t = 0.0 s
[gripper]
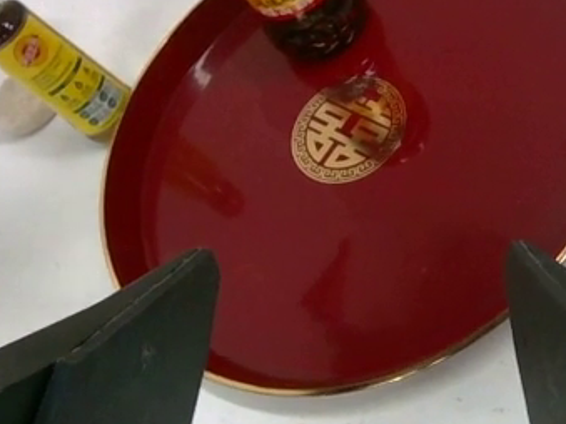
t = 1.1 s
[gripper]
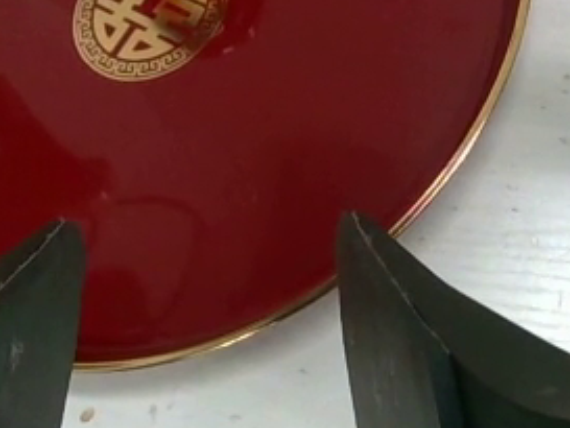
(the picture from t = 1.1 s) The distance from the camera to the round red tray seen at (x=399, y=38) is 11.6 in.
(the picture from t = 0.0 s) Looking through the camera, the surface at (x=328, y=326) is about 12.7 in away.
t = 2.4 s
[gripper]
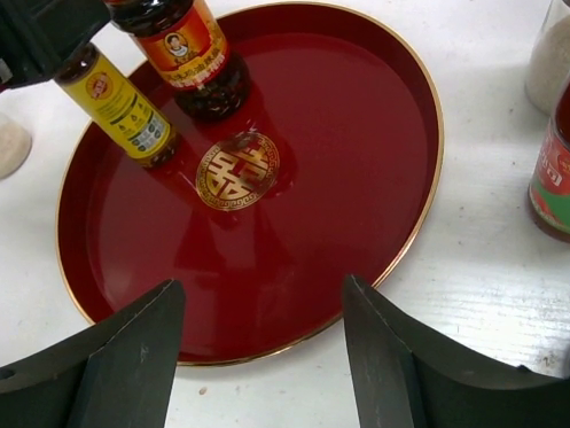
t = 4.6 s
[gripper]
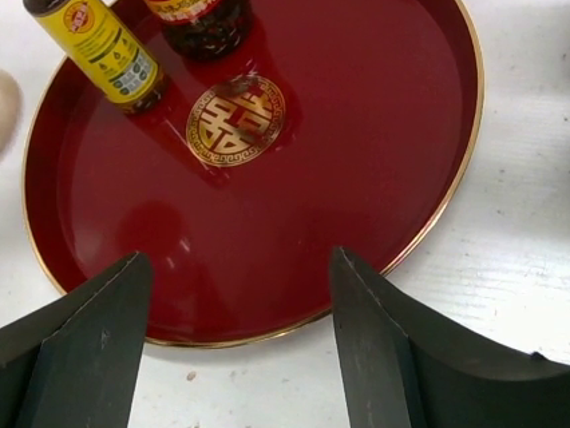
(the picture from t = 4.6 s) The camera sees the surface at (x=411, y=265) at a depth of 10.9 in.
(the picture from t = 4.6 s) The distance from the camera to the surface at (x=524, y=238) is 10.5 in.
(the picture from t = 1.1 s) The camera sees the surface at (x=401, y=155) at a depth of 11.0 in.
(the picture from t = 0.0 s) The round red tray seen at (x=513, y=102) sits 12.8 in from the camera.
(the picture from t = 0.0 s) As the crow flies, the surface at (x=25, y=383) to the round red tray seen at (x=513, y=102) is 11.6 in.
